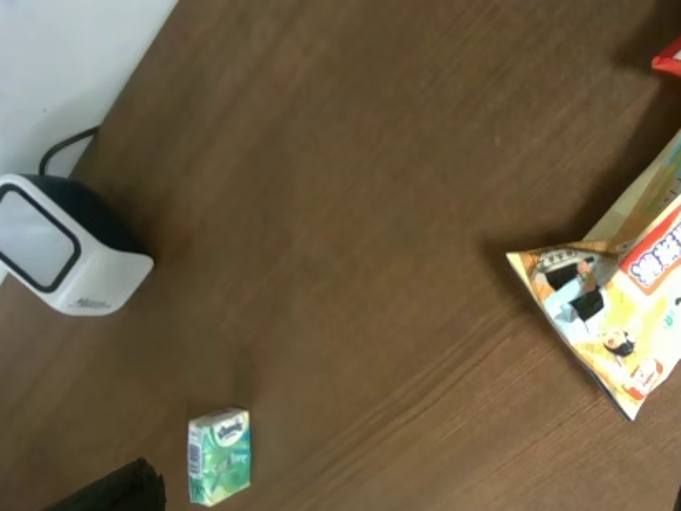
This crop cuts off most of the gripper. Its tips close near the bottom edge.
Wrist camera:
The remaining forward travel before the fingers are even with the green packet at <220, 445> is 30 cm.
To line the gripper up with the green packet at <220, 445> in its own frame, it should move 18 cm to the left and 24 cm down.
